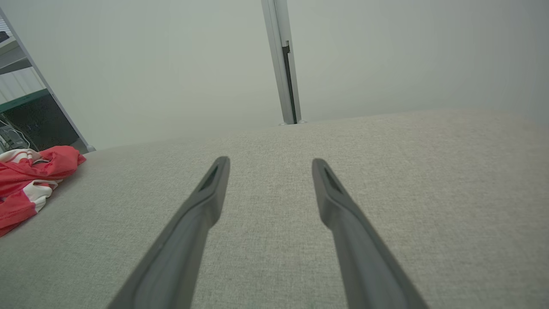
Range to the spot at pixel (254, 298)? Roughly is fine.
~7 inches
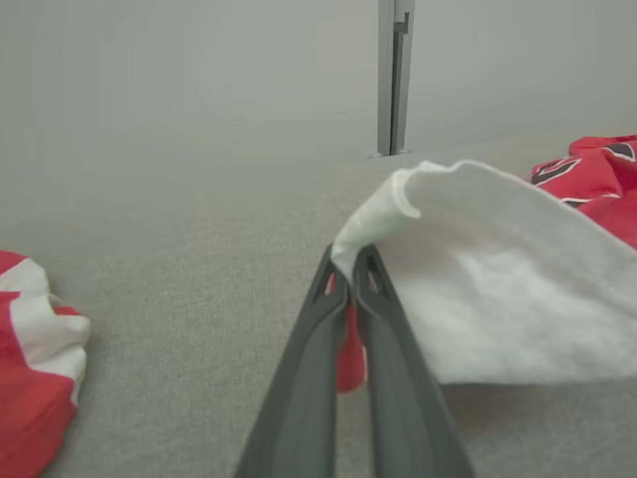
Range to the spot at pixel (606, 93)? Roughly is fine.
~27 inches
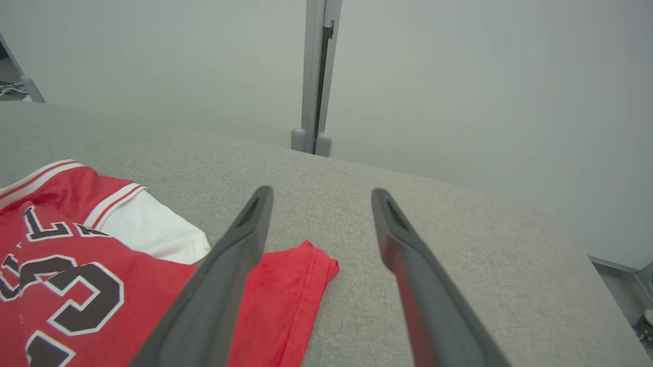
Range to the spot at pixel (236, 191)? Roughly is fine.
~12 inches
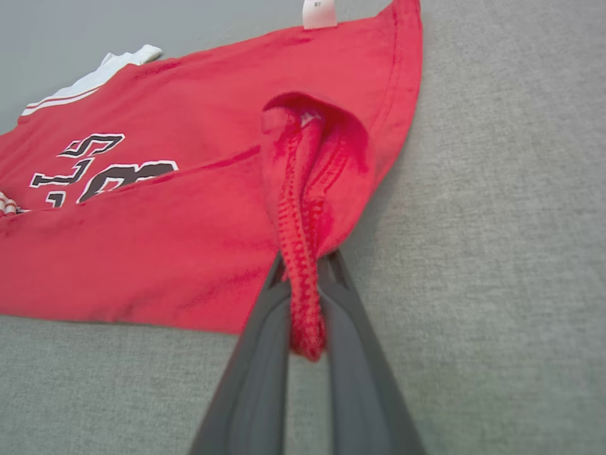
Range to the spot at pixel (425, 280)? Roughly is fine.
~5 inches
